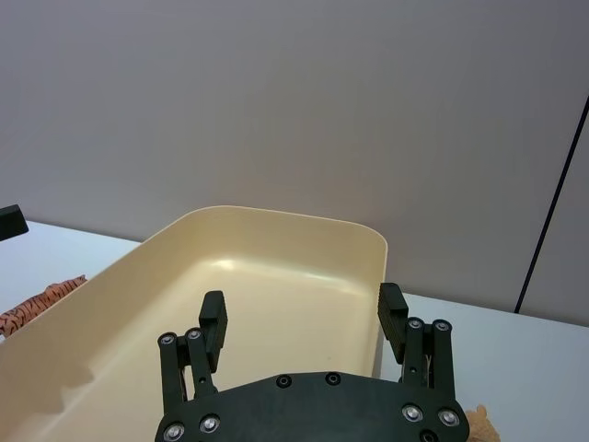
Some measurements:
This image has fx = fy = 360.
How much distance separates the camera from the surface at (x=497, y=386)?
327 millimetres
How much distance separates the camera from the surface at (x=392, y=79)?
356 millimetres
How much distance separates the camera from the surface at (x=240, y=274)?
457 millimetres
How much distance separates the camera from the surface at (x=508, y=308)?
428 millimetres
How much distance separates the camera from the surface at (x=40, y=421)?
278 millimetres
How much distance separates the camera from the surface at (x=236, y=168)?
449 millimetres
